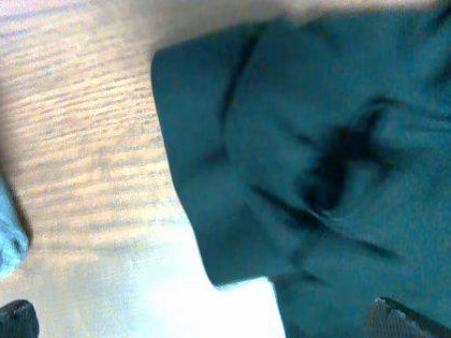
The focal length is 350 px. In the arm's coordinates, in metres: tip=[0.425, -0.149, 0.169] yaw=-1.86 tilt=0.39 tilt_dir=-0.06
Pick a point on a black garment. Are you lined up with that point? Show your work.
Black garment: at (351, 121)
Spot straight below the gripper: (221, 221)
Gap right in the picture ≈ 0.091 m
Gap up in the picture ≈ 0.074 m
Picture right, in the arm's axes = (cos(yaw), sin(yaw)) = (cos(-1.86), sin(-1.86)) = (-0.285, -0.958)
Picture up, in the arm's axes = (-sin(yaw), cos(yaw)) = (0.958, -0.285)
Move = gap right * picture right + gap up * picture up = 0.091 * (-0.285, -0.958) + 0.074 * (0.958, -0.285) = (0.045, -0.108) m
New position = tip + move = (0.425, -0.149) + (0.045, -0.108) = (0.470, -0.257) m
Length of the move = sqrt(0.045^2 + (-0.108)^2) = 0.117 m
Lined up (within 0.02 m)? 0.117 >= 0.02, so no
